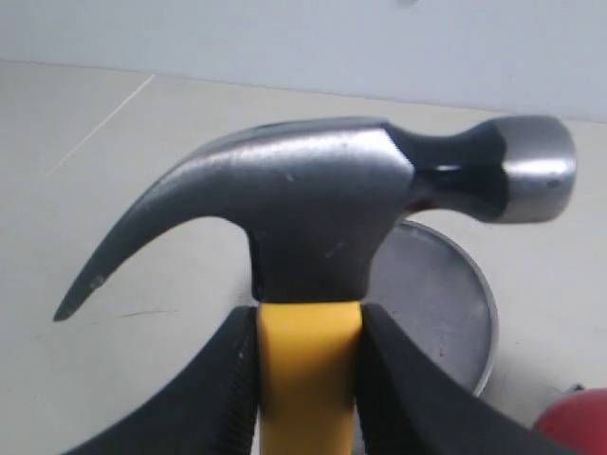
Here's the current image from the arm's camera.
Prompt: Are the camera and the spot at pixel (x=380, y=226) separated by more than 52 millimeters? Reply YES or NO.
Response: YES

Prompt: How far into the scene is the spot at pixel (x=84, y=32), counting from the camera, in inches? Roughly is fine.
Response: I'd say 35 inches.

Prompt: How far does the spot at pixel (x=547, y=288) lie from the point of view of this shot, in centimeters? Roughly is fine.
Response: The depth is 36 centimeters.

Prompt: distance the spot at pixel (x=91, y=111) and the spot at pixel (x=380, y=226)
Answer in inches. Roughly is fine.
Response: Best guess: 37 inches.

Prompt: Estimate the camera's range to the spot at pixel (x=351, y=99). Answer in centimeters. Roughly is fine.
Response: The depth is 62 centimeters.

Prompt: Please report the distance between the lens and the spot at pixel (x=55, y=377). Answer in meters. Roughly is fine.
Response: Roughly 0.48 meters from the viewpoint.

